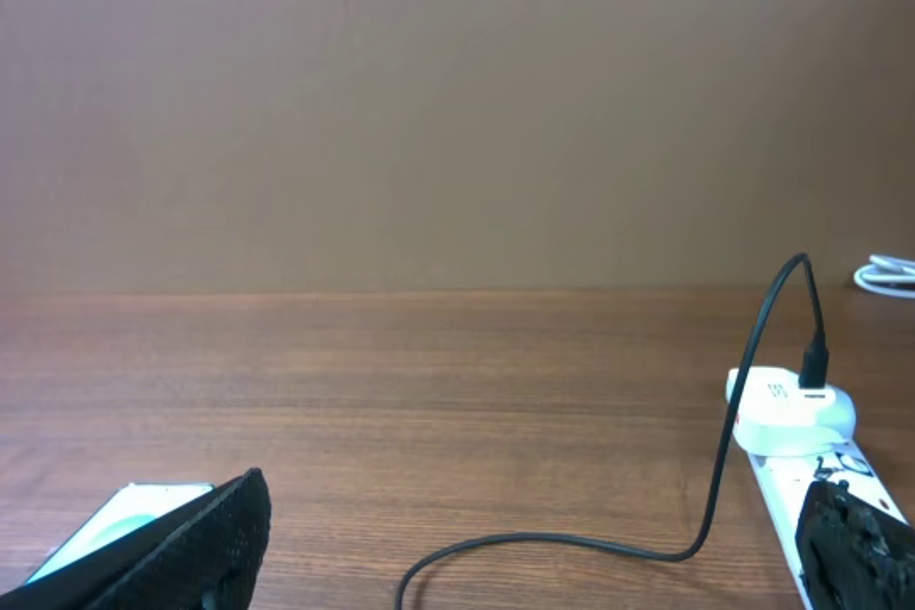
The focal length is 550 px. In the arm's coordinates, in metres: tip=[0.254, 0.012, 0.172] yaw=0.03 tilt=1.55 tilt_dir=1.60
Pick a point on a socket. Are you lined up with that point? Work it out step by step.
Socket: pixel (795, 415)
Spot straight below the gripper: below the image
Gap right in the image ~ 0.148 m
Gap up in the image ~ 0.196 m
Image right, in the arm's axes = (cos(yaw), sin(yaw)) = (cos(0.03), sin(0.03)) = (1.000, 0.030)
Image up, in the arm's axes = (-sin(yaw), cos(yaw)) = (-0.030, 1.000)
Move = gap right * image right + gap up * image up = 0.148 * (1.000, 0.030) + 0.196 * (-0.030, 1.000) = (0.142, 0.200) m
Goal = tip + move = (0.254, 0.012) + (0.142, 0.200) = (0.396, 0.212) m
Distance to move = sqrt(0.142**2 + 0.200**2) = 0.245 m
Lined up (within 0.02 m)? 0.245 >= 0.02, so no
